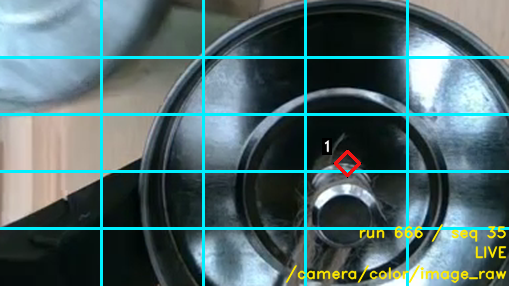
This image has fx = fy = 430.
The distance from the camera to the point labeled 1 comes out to 3.3 inches.
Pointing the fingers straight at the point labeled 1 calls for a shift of 0.0 inches right and 0.5 inches up.
